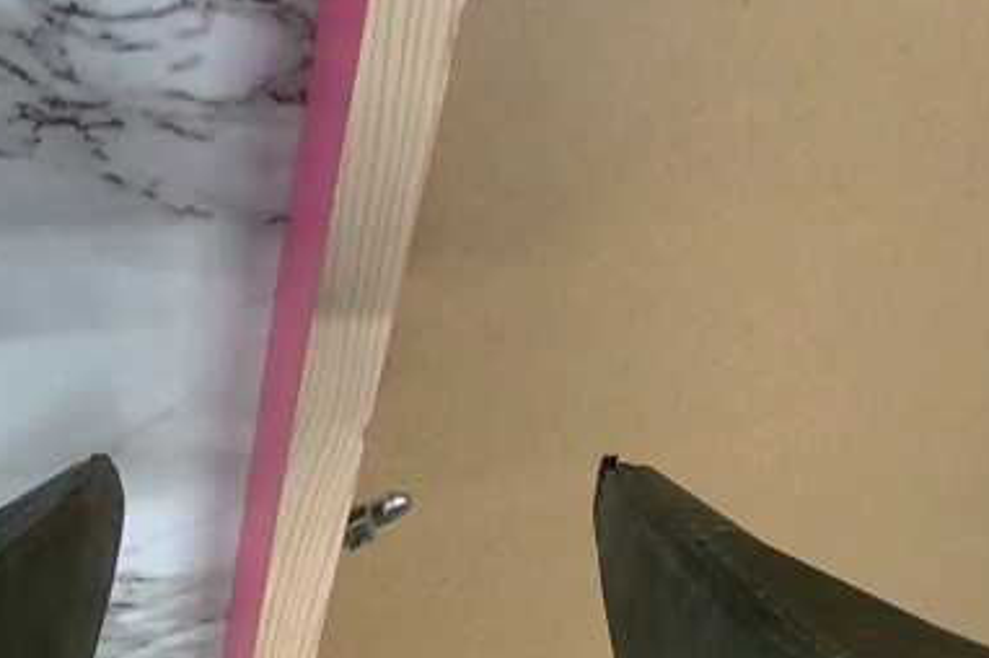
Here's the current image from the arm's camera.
Give the horizontal offset in the image from the fingertips to the pink-and-wood rail at (402, 115).
Answer: Right 0.006 m
How far in front of the end effector tip, along its axis, is the pink-and-wood rail at (402, 115)?
a. 0.023 m
b. 0.041 m
c. 0.013 m
Answer: b
Forward distance along the approach axis, fingertips to the small metal clip at (379, 514)?
a. 0.029 m
b. 0.016 m
Answer: a
